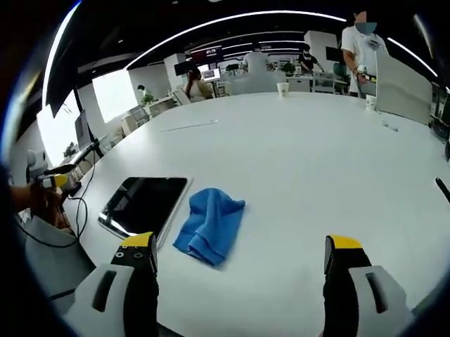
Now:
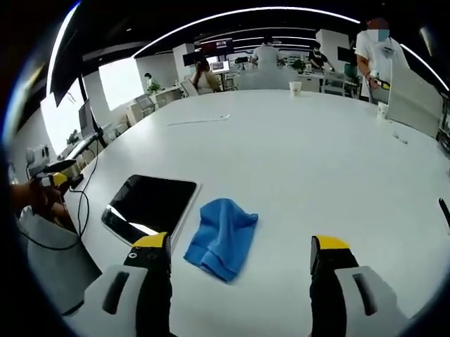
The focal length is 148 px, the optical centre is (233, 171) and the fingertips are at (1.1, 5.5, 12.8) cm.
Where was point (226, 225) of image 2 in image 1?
[214, 209]
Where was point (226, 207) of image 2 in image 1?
[213, 194]
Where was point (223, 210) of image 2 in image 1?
[211, 196]
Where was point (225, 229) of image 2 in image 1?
[212, 213]
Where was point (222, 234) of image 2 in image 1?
[209, 217]
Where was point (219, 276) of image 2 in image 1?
[206, 259]
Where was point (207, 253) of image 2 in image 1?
[194, 237]
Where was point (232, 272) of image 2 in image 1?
[219, 254]
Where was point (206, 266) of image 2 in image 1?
[194, 250]
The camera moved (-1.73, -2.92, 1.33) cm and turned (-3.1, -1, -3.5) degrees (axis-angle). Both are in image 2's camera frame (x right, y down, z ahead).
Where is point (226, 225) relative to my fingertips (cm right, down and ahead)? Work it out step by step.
Match in image 1: (214, 209)
Lens distortion: small
With the camera's turn undone = (214, 209) rotated by (3.1, 1, 3.5) degrees = (215, 199)
Parallax in y = 199 - 225 = -26 px
Pixels from centre = 199 - 171 = 28 px
Depth = (focal length · move down - pixels from centre · move ahead) / parallax = (148 · (-2.92) - 28 · 1.33) / (-26) = (-432.16 - 37.24) / (-26) = -469.4 / (-26) = 18.1 cm
Right of the camera ≈ -0.8 cm
Down from the camera ≈ 6.9 cm
Offset = (right, down, depth) - fingertips = (-0.8, 6.9, 18.1) - (1.1, 5.5, 12.8) = (-1.9, 1.4, 5.3) cm
Is that point where the fingertips would close? no
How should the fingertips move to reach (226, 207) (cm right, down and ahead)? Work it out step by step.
Match in image 1: (213, 194)
Lens distortion: small
With the camera's turn undone = (213, 194) rotated by (3.1, 1, 3.5) degrees = (215, 185)
Parallax in y = 185 - 207 = -22 px
Pixels from centre = 185 - 171 = 14 px
Depth = (focal length · move down - pixels from centre · move ahead) / parallax = (148 · (-2.92) - 14 · 1.33) / (-22) = (-432.16 - 18.62) / (-22) = -450.78 / (-22) = 20.5 cm
Right of the camera ≈ -1.0 cm
Down from the camera ≈ 5.2 cm
Offset = (right, down, depth) - fingertips = (-1.0, 5.2, 20.5) - (1.1, 5.5, 12.8) = (-2.1, -0.3, 7.7) cm
Is that point where the fingertips would close? no
